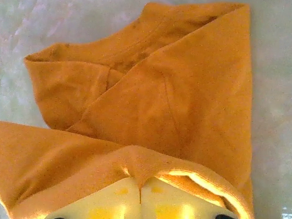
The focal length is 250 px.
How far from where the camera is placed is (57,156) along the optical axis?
0.163 metres

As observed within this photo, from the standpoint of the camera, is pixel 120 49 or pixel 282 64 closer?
pixel 282 64

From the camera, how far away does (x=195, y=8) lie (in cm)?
17.4

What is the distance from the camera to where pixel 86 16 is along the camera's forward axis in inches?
9.35

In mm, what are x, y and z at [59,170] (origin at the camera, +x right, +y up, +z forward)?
(-56, -39, 159)

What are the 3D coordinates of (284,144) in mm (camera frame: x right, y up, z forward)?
(93, -23, 169)

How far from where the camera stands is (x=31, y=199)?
14.0cm

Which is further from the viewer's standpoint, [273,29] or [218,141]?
[218,141]

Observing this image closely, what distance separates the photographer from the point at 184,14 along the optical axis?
178mm

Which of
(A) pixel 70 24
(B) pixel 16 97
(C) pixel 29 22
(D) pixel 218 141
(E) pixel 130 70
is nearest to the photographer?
(D) pixel 218 141

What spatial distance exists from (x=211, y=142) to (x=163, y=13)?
104 millimetres

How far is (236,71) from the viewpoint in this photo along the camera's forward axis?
0.532 ft

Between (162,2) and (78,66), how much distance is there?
10.1cm

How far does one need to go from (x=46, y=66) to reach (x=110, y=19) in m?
0.086

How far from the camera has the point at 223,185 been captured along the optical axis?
0.113 metres

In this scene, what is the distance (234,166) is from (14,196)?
0.477 ft

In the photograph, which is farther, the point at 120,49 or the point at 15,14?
the point at 15,14

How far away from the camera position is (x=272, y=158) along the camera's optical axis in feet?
0.576

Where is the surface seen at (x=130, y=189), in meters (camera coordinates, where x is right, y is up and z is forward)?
(-0.005, -0.026, 0.082)

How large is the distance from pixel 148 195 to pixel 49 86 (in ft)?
0.695

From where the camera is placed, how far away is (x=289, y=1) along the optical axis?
0.486 feet

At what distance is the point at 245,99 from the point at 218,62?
31 millimetres

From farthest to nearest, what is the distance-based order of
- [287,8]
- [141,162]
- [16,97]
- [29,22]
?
[16,97], [29,22], [287,8], [141,162]
